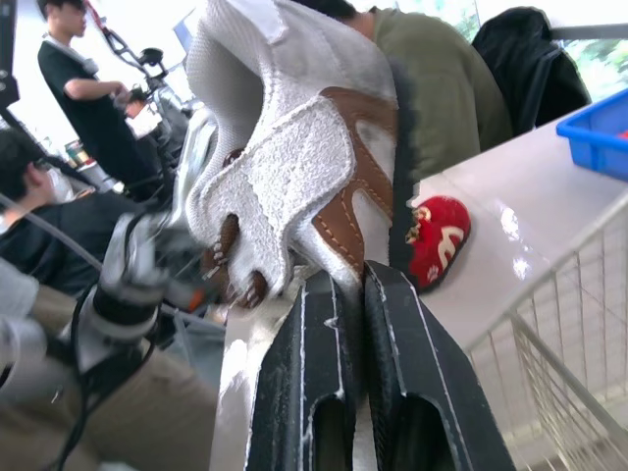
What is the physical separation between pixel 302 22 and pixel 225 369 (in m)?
0.434

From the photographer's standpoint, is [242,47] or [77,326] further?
[77,326]

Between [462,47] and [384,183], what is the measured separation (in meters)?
0.814

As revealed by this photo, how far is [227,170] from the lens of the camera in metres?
0.115

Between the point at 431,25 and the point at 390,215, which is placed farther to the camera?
the point at 431,25

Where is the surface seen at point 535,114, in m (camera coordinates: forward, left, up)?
(0.758, -0.446, 0.248)

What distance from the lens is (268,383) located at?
2.46 inches

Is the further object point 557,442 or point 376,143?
point 557,442

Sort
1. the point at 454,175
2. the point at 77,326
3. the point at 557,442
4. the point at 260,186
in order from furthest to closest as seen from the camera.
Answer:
the point at 454,175 > the point at 77,326 > the point at 557,442 > the point at 260,186

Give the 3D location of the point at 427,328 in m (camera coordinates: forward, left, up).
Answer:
(0.068, -0.020, -0.016)

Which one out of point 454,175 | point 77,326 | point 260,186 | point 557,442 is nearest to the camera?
point 260,186

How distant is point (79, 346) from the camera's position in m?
0.336

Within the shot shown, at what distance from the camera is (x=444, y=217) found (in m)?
0.449

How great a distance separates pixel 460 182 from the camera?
1.973 feet

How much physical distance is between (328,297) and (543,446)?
251 mm

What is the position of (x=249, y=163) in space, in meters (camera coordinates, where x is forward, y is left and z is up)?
(0.108, 0.018, 0.021)

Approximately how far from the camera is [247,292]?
11.3 centimetres

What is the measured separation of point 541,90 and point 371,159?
2.728 feet

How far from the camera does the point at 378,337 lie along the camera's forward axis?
0.226 feet

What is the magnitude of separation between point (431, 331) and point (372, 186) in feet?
0.164

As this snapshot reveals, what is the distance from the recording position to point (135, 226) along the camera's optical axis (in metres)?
0.292

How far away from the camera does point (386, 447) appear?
6.3cm

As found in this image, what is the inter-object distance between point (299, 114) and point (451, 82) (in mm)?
738
